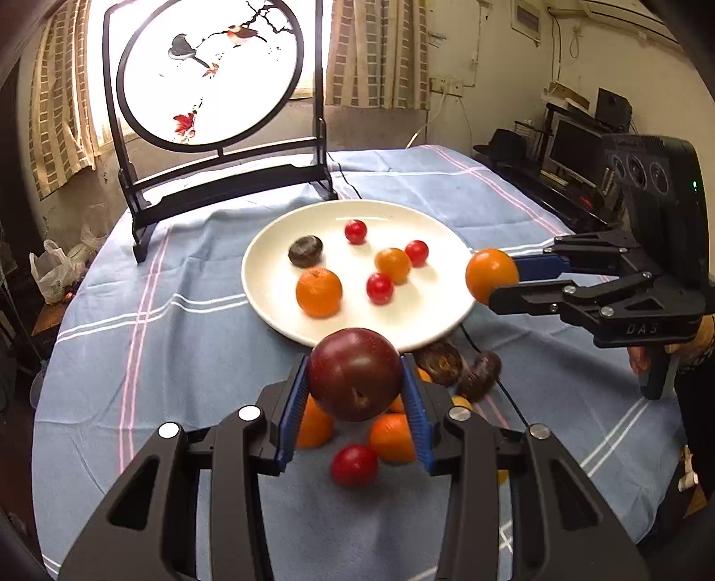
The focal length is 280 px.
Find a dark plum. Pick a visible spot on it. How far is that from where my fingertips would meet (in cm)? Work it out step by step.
Where the fingertips would meet: at (353, 365), depth ~ 13.1 cm
Dark plum: at (355, 374), depth ~ 10.1 cm
Ahead = object depth - fingertip depth = 10.1 - 13.1 = -3.0 cm
Right of the fingertips ~ 0.1 cm
Down from the fingertips ~ -0.4 cm
Distance = sqrt(ahead**2 + right**2 + down**2) = sqrt((-3.0)**2 + 0.1**2 + (-0.4)**2) = 3.0 cm
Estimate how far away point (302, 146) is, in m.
0.414
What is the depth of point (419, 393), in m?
0.090
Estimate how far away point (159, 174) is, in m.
0.338
